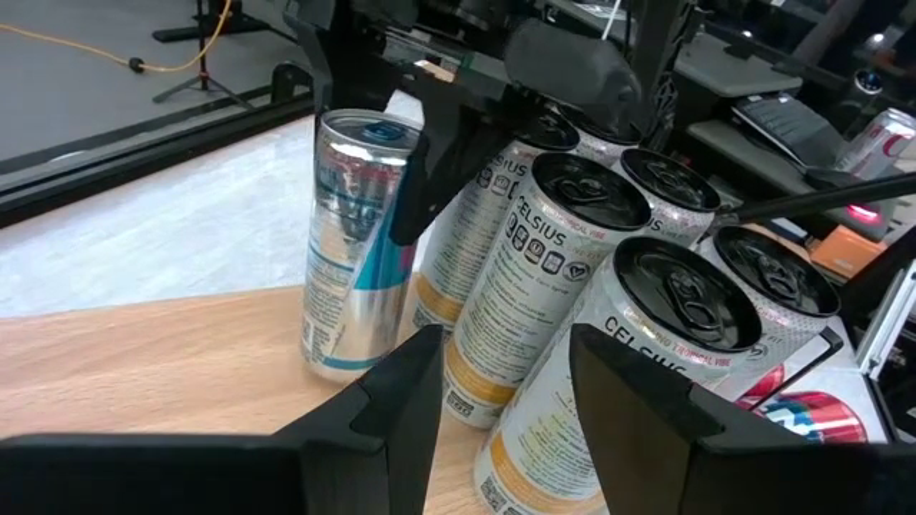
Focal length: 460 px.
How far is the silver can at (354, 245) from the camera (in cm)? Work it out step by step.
True span ≈ 4.8 cm
Opposite edges: (308, 242), (413, 250)
Span in pixels = √((413 − 308)² + (250 − 242)²) = 105 px
Distance from the camera = focal length × true span / span in pixels = 460 × 4.8 / 105 = 21.0 cm
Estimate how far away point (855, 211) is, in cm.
76.9
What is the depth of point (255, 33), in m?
2.735
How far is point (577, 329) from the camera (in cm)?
10.2
